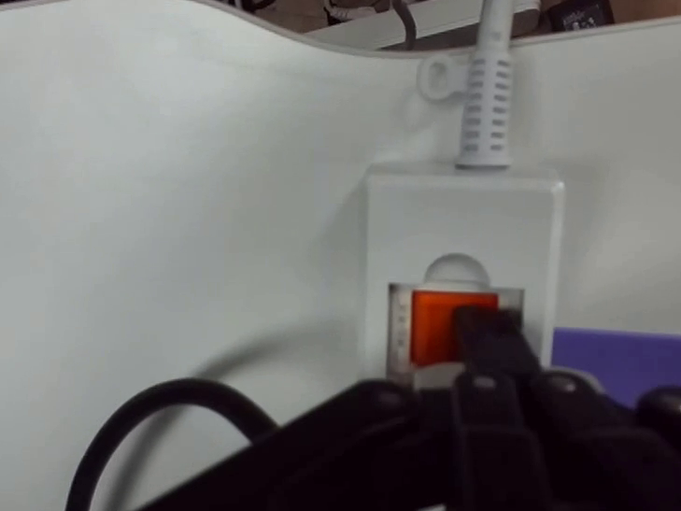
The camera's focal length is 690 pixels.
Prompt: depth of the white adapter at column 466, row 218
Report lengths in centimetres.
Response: 15.8 cm.

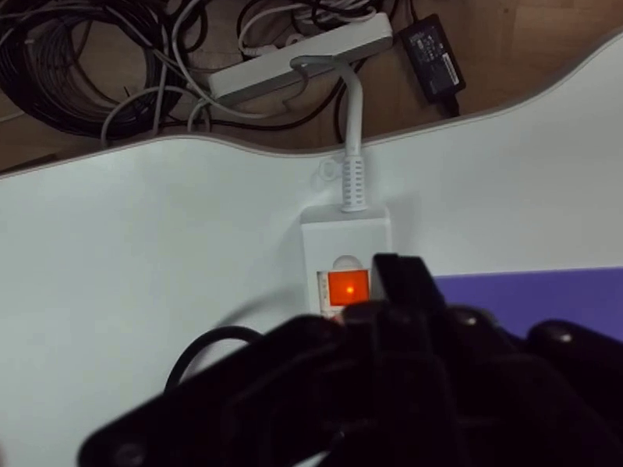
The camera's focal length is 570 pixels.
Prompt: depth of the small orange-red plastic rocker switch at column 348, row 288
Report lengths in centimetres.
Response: 30.2 cm.

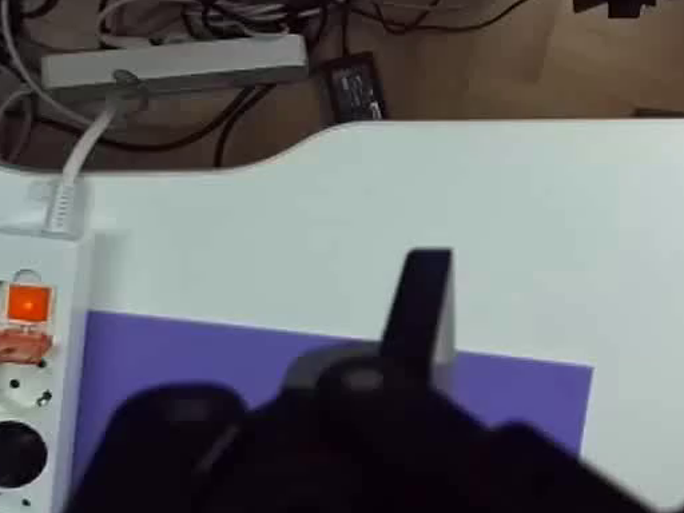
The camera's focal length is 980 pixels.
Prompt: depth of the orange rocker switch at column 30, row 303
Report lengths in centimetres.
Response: 59.9 cm.

